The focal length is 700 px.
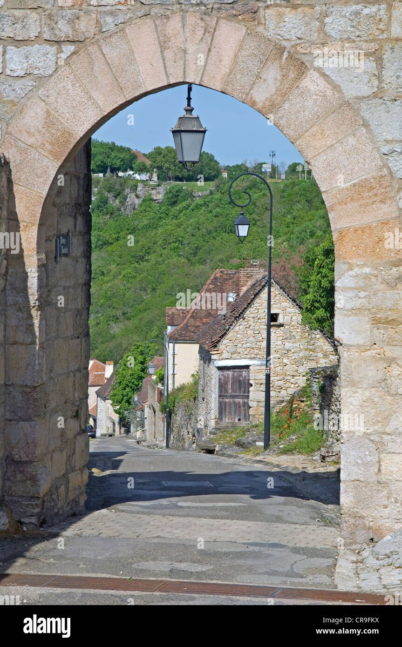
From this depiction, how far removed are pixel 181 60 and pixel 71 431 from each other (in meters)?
2.94

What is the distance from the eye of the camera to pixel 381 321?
4.40 m

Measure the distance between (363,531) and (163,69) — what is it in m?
3.25

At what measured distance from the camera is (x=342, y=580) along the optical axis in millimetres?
3869

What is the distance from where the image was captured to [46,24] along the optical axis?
476 cm

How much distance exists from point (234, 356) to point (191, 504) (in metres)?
14.4

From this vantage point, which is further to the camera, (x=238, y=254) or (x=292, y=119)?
(x=238, y=254)

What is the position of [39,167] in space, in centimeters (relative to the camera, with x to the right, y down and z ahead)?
(-110, -107, 481)

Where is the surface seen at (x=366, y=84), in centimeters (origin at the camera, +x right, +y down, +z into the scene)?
(105, -151, 444)

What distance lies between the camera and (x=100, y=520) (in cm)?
536

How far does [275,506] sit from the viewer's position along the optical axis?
6090mm

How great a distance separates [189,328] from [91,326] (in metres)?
32.3

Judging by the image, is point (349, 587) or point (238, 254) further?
point (238, 254)

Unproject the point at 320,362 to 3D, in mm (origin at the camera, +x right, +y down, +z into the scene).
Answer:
(3451, 1135, 20250)

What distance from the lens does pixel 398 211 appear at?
438 centimetres

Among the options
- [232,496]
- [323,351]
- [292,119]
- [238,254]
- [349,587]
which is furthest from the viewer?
[238,254]

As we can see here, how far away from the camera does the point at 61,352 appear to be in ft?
17.8

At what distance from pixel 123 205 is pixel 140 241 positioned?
67.5 feet

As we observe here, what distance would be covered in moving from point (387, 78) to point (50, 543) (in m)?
3.70

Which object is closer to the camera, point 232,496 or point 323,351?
point 232,496

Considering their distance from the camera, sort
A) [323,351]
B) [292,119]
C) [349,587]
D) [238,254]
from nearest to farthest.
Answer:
1. [349,587]
2. [292,119]
3. [323,351]
4. [238,254]

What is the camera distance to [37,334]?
15.9 ft

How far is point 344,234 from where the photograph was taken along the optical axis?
445 cm
